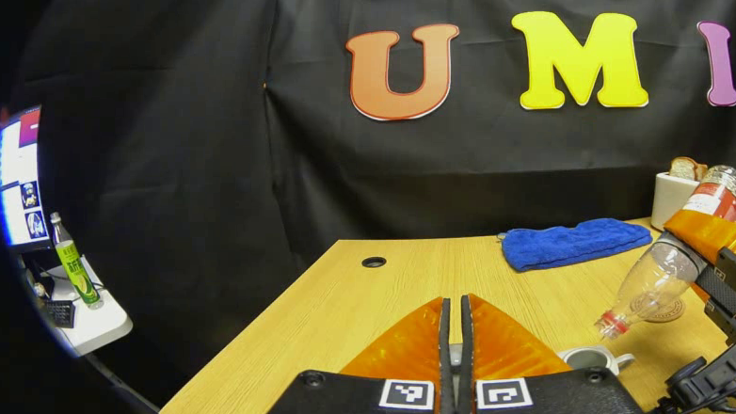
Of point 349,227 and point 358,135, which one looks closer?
point 358,135

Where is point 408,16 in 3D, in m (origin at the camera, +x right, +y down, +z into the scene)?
(0.076, -0.595, 0.677)

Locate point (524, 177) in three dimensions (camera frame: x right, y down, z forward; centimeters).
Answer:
(35.8, -7.4, 62.1)

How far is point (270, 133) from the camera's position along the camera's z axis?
2.796 feet

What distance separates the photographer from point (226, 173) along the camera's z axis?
0.753m

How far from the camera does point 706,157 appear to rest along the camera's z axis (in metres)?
0.389

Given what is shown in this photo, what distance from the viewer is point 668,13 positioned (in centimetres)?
31.9

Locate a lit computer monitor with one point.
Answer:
[22,173]

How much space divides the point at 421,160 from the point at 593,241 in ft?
1.472

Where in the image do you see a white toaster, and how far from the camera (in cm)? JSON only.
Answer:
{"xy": [674, 198], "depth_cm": 39.3}

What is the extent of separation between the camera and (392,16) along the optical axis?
27.38 inches

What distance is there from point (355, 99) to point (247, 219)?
0.478m

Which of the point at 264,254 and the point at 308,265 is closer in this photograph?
the point at 264,254

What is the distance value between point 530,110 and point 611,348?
0.593 meters

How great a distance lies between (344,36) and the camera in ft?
2.488

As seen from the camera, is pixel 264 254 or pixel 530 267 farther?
pixel 264 254

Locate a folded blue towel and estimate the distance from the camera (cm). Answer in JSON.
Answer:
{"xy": [574, 244], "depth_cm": 48.6}

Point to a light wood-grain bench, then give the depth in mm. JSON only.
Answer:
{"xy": [424, 282], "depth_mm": 528}

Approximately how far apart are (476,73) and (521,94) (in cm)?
12.7

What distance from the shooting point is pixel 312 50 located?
77.9 centimetres

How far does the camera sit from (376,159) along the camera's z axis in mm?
753

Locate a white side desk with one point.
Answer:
[94, 315]
